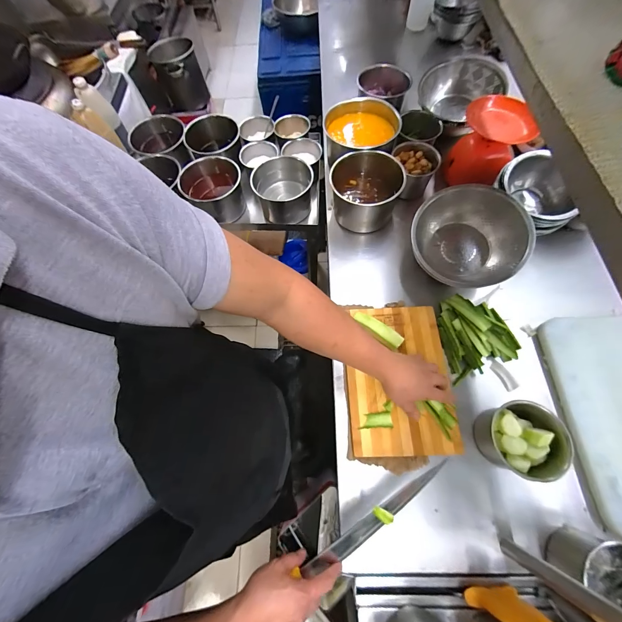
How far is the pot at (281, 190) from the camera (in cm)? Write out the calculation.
Endpoints: (281, 155), (281, 224)
True size ≈ 21.1 cm
Size in pixels = 224 - 155 = 69 px
Focal length ≈ 280 px
Distance from the camera = focal length × true size / size in pixels = 280 × 21.1 / 69 = 85.6 cm
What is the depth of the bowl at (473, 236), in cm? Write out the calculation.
Endpoints: (410, 236), (536, 236)
True size ≈ 27.9 cm
Size in pixels = 536 - 410 = 126 px
Distance from the camera = focal length × true size / size in pixels = 280 × 27.9 / 126 = 62.0 cm
